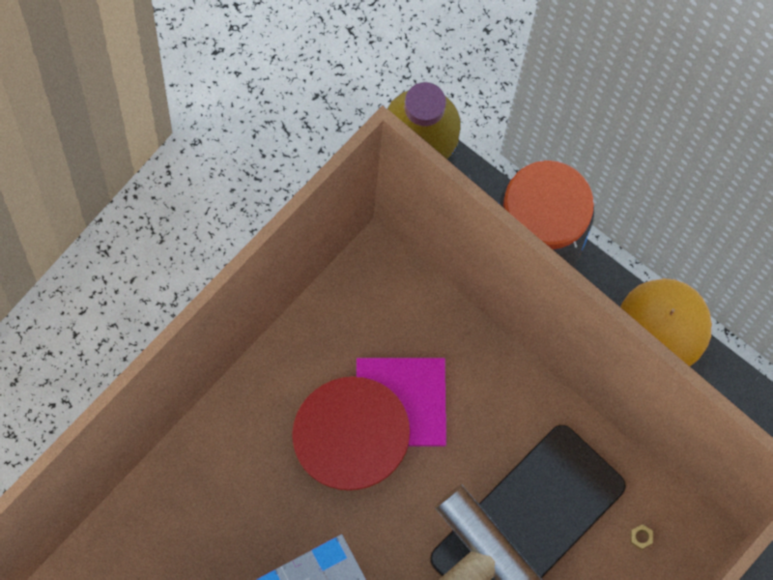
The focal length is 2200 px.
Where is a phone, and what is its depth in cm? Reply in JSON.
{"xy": [545, 502], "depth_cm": 168.4}
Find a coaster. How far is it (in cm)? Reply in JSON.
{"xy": [351, 433], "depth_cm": 168.8}
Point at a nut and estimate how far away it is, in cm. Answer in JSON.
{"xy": [646, 532], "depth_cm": 168.2}
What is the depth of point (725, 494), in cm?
163.7
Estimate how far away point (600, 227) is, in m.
2.402
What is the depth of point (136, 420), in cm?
158.4
